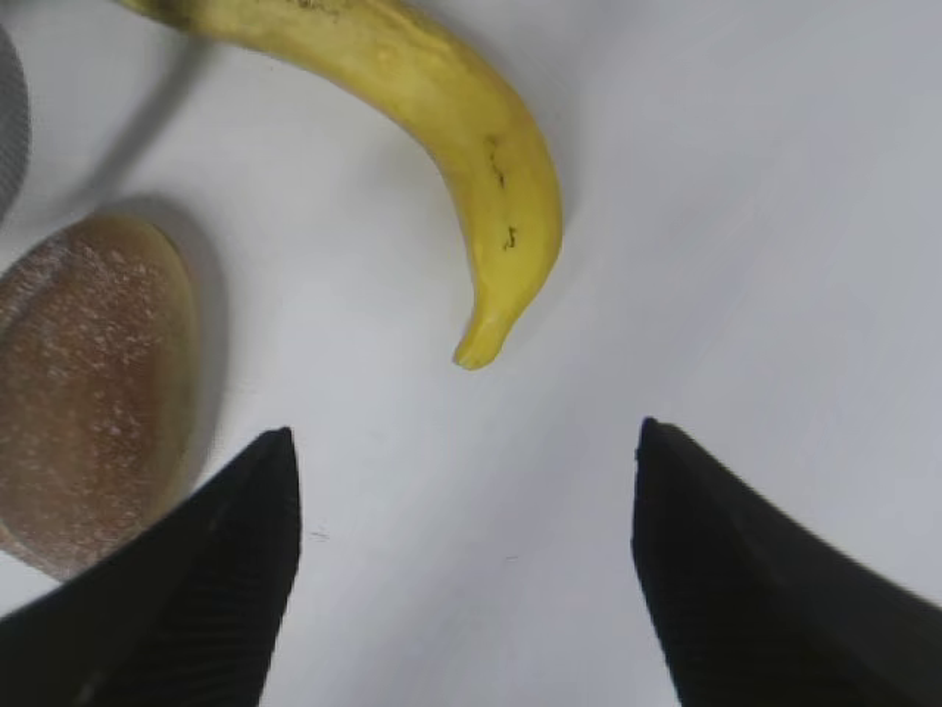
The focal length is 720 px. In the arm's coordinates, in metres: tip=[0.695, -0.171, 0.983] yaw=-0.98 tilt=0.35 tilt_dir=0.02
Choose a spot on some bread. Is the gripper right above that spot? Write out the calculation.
Bread: at (96, 302)
Where the gripper would land: (372, 328)
Gap right in the picture ≈ -0.093 m
Gap up in the picture ≈ 0.017 m
Picture right, in the arm's axes = (cos(yaw), sin(yaw)) = (cos(-0.98), sin(-0.98)) = (0.557, -0.830)
Picture up, in the arm's axes = (-sin(yaw), cos(yaw)) = (0.830, 0.557)
Move = gap right × picture right + gap up × picture up = -0.093 × (0.557, -0.830) + 0.017 × (0.830, 0.557) = (-0.038, 0.087) m
New position = tip + move = (0.695, -0.171) + (-0.038, 0.087) = (0.657, -0.084) m
Length of the move = √((-0.038)² + 0.087²) = 0.095 m
Lined up (within 0.02 m)? 0.095 ≥ 0.02, so no
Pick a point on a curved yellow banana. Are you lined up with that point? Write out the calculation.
Curved yellow banana: at (380, 50)
Where the gripper would land: (372, 328)
Gap right in the picture ≈ 0.003 m
Gap up in the picture ≈ 0.104 m
Picture right, in the arm's axes = (cos(yaw), sin(yaw)) = (cos(-0.98), sin(-0.98)) = (0.557, -0.830)
Picture up, in the arm's axes = (-sin(yaw), cos(yaw)) = (0.830, 0.557)
Move = gap right × picture right + gap up × picture up = 0.003 × (0.557, -0.830) + 0.104 × (0.830, 0.557) = (0.088, 0.055) m
New position = tip + move = (0.695, -0.171) + (0.088, 0.055) = (0.783, -0.116) m
Length of the move = √(0.088² + 0.055²) = 0.104 m
Lined up (within 0.02 m)? 0.104 ≥ 0.02, so no
